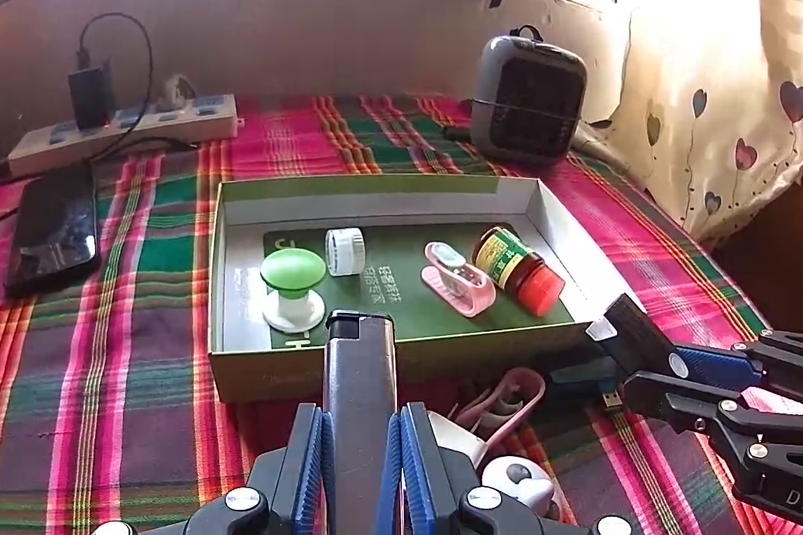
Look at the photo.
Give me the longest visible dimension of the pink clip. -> 5.1 centimeters
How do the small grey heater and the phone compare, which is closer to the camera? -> The phone
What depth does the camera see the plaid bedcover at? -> 18.5 centimeters
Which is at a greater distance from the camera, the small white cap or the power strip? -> The power strip
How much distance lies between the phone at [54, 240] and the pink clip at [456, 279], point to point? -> 27.4 centimeters
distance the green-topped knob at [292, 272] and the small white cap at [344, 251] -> 4.2 centimeters
